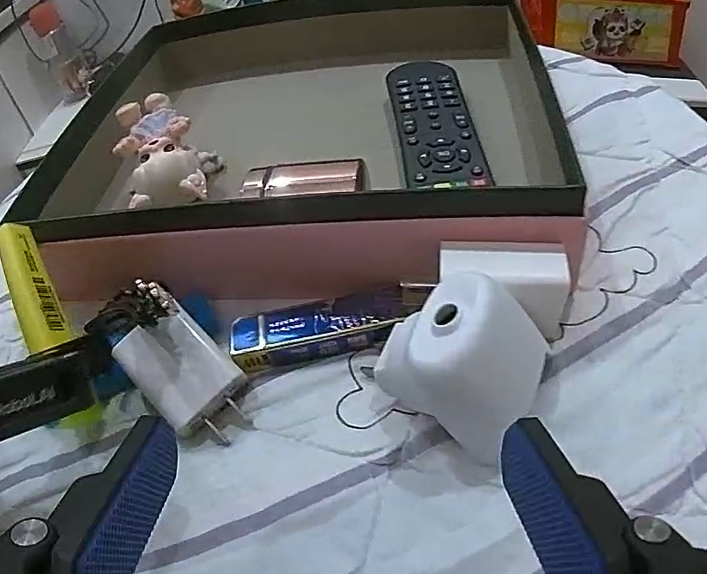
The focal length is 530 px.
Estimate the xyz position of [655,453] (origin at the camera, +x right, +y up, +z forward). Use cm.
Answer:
(11.3, -6.1, 16.7)

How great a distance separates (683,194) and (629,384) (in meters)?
0.13

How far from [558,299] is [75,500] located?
17.2cm

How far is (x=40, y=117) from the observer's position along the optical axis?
107.8 centimetres

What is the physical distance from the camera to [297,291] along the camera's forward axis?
0.24 meters

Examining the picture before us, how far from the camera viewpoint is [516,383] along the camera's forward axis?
0.17 m

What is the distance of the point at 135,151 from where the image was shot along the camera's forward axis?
0.28 metres

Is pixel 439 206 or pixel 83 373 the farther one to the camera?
pixel 439 206

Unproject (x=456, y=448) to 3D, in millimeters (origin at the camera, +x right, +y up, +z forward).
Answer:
(38, -59, 186)

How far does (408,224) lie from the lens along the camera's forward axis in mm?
201

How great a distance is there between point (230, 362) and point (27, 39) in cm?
123.6

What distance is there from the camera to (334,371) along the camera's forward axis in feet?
0.71

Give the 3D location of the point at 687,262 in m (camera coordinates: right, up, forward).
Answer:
(0.160, 0.012, 0.217)

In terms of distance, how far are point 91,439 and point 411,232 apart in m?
0.17

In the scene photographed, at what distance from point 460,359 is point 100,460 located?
15.8 centimetres

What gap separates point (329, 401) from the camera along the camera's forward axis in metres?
0.21

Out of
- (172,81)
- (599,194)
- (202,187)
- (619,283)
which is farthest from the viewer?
(172,81)

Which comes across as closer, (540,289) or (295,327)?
(540,289)

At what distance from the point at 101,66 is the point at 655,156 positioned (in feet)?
4.08

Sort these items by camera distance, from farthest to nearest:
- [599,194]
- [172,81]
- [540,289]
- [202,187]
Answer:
[172,81] → [202,187] → [599,194] → [540,289]

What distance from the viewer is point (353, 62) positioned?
0.38 metres

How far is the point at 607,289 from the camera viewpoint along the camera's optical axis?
0.22 metres

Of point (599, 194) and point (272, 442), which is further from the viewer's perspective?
point (599, 194)
